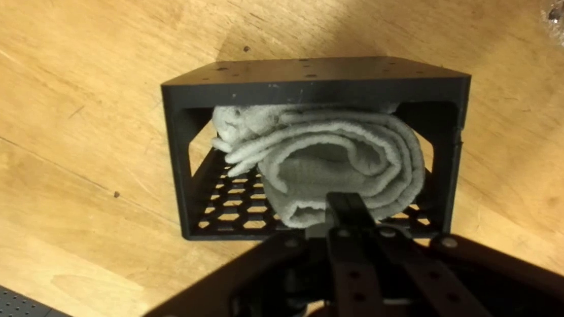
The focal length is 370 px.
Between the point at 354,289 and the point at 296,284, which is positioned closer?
the point at 354,289

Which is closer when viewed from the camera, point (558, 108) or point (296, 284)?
point (296, 284)

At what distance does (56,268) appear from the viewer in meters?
0.352

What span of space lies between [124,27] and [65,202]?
0.540 ft

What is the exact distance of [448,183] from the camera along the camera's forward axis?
0.175 meters

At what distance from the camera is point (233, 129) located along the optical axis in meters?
0.215

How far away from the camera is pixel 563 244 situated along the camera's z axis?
1.087ft

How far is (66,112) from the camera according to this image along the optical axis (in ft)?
0.995

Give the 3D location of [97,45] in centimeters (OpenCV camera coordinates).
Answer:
(-14.1, -8.7, 28.6)

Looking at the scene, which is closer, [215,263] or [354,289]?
[354,289]

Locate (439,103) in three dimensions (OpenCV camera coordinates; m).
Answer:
(0.075, -0.026, 0.179)

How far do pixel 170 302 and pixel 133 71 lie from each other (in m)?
0.242

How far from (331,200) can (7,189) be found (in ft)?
1.027

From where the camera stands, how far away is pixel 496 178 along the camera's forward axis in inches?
12.32

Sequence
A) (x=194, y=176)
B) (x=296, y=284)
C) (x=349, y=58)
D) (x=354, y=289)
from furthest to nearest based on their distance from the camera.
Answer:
(x=349, y=58) > (x=194, y=176) > (x=296, y=284) > (x=354, y=289)

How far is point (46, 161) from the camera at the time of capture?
31.7 centimetres

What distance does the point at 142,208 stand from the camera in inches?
12.99

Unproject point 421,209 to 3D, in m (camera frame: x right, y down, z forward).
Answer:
(0.076, 0.028, 0.204)

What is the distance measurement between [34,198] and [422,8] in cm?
35.8

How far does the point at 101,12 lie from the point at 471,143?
1.001ft

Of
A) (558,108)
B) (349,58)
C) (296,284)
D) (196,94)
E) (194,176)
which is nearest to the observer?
(296,284)

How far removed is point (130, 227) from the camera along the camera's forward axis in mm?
336

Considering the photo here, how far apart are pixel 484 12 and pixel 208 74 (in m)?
0.208
